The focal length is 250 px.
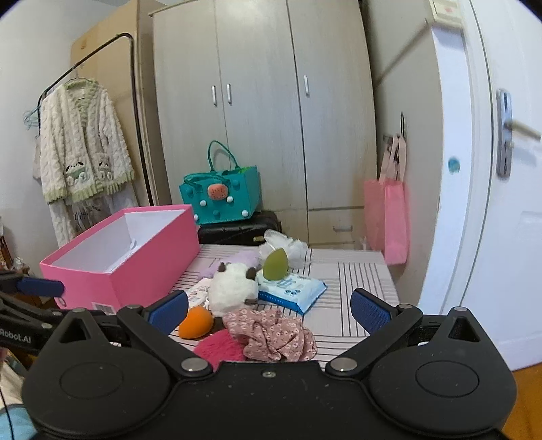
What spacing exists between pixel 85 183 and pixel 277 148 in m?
0.964

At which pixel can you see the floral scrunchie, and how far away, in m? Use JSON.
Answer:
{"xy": [271, 333], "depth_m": 0.259}

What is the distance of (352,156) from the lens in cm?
109.5

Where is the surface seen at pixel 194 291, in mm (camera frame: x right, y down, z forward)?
(-118, 89, 386)

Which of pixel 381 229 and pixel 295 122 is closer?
pixel 381 229

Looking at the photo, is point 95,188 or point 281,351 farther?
point 95,188

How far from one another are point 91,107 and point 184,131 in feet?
1.881

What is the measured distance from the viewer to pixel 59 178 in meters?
0.847

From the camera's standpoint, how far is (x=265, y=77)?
0.984 m

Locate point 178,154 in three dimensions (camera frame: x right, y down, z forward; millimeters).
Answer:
(-455, -408, 1166)

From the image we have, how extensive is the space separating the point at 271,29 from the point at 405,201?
95.5 centimetres

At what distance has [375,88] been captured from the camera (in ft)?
3.289

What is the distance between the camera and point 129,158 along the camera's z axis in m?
1.213

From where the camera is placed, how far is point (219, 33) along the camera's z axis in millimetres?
898

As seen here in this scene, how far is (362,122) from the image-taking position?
1.023m

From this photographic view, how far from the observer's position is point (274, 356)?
255mm

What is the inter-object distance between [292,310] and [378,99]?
3.573 feet

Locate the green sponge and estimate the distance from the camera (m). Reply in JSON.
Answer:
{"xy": [276, 264], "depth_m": 0.407}

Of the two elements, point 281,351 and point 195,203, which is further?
point 195,203
